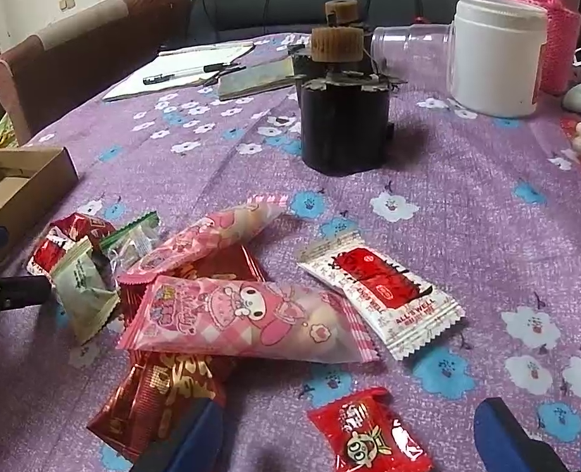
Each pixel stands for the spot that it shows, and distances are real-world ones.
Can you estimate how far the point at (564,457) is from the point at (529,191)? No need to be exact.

14 cm

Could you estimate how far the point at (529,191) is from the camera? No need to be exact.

19 cm

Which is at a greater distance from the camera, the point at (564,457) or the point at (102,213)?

The point at (102,213)

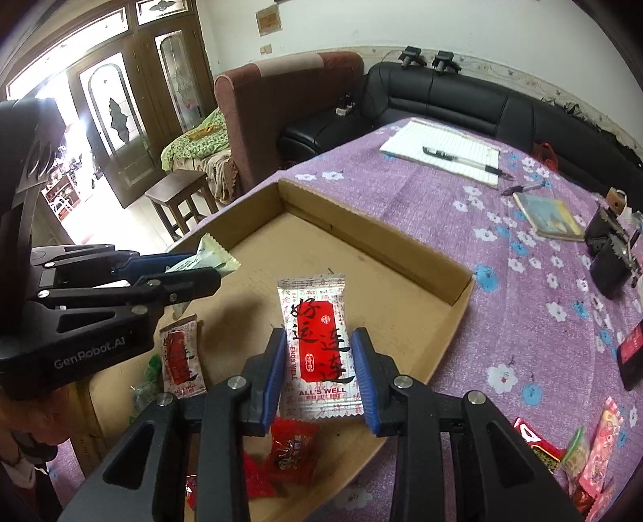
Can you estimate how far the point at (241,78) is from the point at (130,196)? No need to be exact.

228 cm

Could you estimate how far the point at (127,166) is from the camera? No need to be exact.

197 cm

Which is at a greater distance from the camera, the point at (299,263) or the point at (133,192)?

The point at (133,192)

